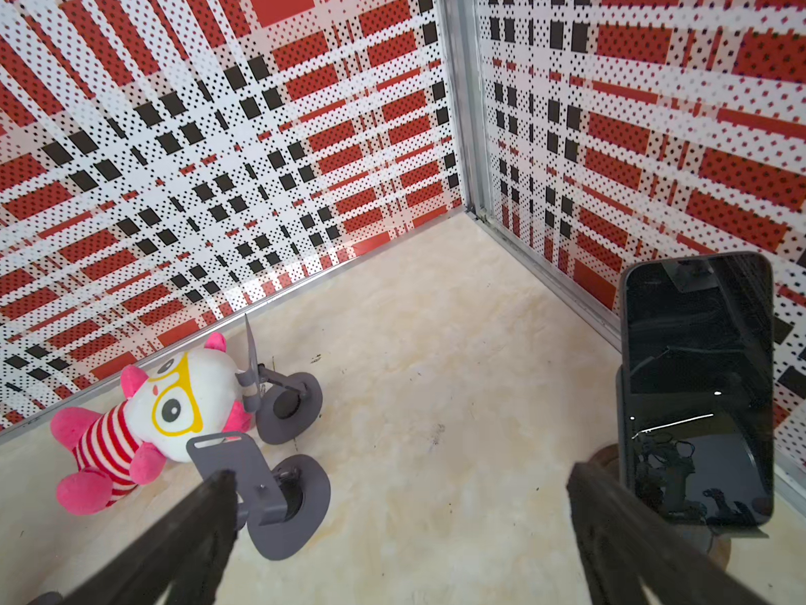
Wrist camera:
1. Which direction, left or right from the camera's perspective, does the plush toy travel if someone pushes it directly toward the phone?
right
2. Flicking between left and right images of a stereo camera here, which would appear to jump more: the phone or the plush toy?
the phone
3. If someone wrongly assumed the phone and the plush toy were equally far from the camera, would they underestimate or overestimate how big the plush toy is compared with the phone?
underestimate
4. To shift a zoomed-in viewing window from the plush toy over to the phone, would the window move right or left?
right
